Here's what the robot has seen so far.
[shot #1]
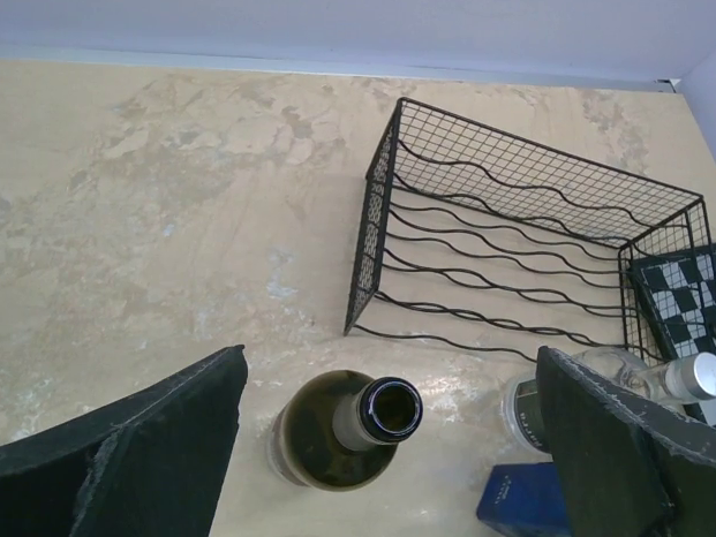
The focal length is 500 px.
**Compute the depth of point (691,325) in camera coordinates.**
61.4 centimetres.

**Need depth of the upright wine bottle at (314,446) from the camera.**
29.4 centimetres.

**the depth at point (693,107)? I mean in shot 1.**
83.7 centimetres.

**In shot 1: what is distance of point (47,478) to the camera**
7.2 centimetres.

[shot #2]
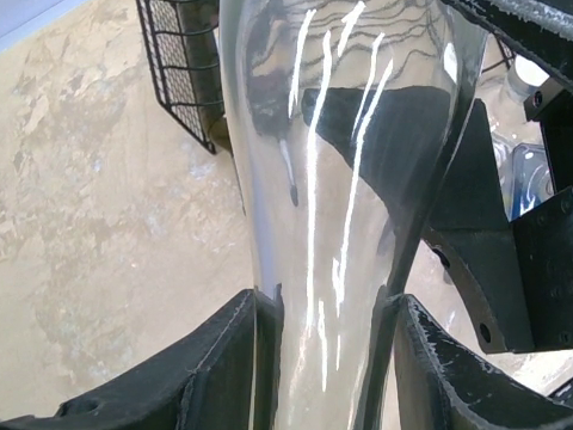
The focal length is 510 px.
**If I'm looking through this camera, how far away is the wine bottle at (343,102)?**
13.9 centimetres.

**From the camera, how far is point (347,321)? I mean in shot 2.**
13.7 centimetres.

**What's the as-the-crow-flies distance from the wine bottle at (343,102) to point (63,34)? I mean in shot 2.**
65.3 centimetres.

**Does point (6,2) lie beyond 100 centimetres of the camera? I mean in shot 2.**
No.

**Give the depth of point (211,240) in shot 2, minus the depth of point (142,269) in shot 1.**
9.0 centimetres.

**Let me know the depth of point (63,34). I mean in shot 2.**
68.8 centimetres.

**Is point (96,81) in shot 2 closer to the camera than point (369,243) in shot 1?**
No.

